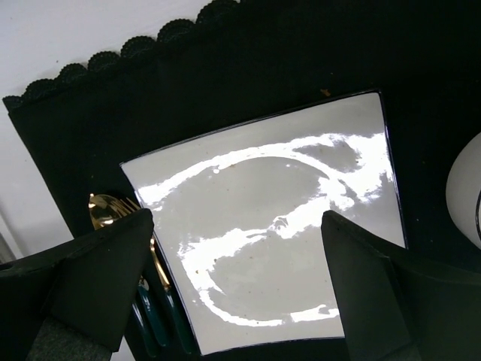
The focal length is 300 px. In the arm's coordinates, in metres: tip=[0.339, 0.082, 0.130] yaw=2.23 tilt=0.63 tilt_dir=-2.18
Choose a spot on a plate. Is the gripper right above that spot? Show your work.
Plate: at (263, 195)
Spot straight below the gripper: (266, 169)
Error right in the picture ≈ -0.003 m
Error up in the picture ≈ -0.023 m
Picture right, in the arm's axes = (cos(yaw), sin(yaw)) = (cos(2.23), sin(2.23)) = (-0.612, 0.790)
Picture up, in the arm's axes = (-sin(yaw), cos(yaw)) = (-0.790, -0.612)
Move = error right × picture right + error up × picture up = -0.003 × (-0.612, 0.790) + (-0.023) × (-0.790, -0.612) = (0.020, 0.012) m
New position = tip + move = (0.339, 0.082) + (0.020, 0.012) = (0.359, 0.094) m
Length of the move = √(0.020² + 0.012²) = 0.023 m
Lined up (within 0.02 m)? 0.023 ≥ 0.02, so no
